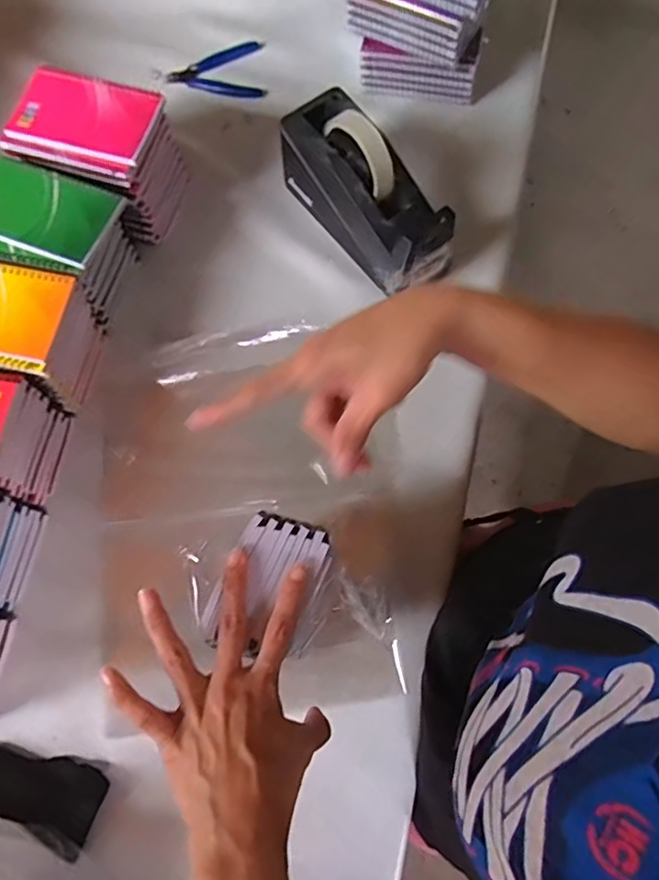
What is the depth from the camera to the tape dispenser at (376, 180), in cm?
55.6
